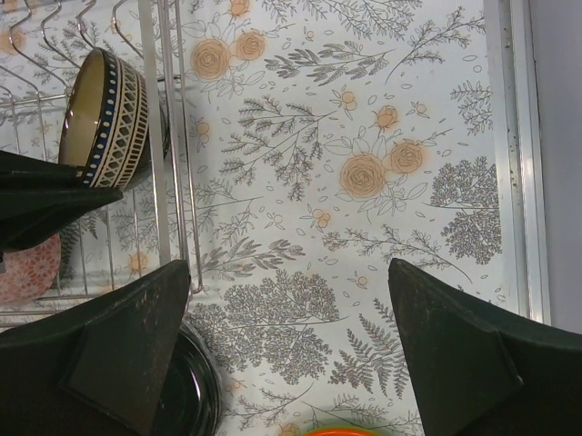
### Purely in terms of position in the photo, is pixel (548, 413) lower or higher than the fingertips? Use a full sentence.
In the photo, pixel (548, 413) appears lower than the fingertips.

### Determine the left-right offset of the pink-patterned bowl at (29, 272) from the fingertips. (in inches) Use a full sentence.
Measured left/right from the fingertips, the pink-patterned bowl at (29, 272) sits 9.5 in left.

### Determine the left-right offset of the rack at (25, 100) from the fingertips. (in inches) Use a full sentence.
Measured left/right from the fingertips, the rack at (25, 100) sits 11.0 in left.

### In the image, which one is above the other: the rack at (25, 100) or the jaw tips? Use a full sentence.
In the image, the rack at (25, 100) is above the jaw tips.

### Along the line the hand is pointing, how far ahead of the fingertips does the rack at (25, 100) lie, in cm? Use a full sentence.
The approach depth from the fingertips to the rack at (25, 100) is about 25.4 cm.

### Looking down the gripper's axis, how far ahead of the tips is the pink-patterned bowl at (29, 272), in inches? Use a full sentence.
The forward offset of the pink-patterned bowl at (29, 272) from the gripper's fingertips along the tool axis is 3.7 in.

